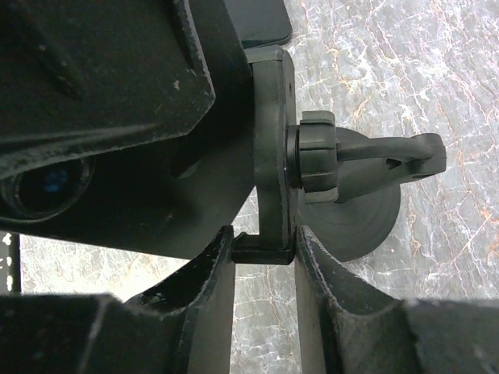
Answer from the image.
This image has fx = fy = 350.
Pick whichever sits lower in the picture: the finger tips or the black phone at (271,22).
The finger tips.

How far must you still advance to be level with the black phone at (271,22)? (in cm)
23.0cm.

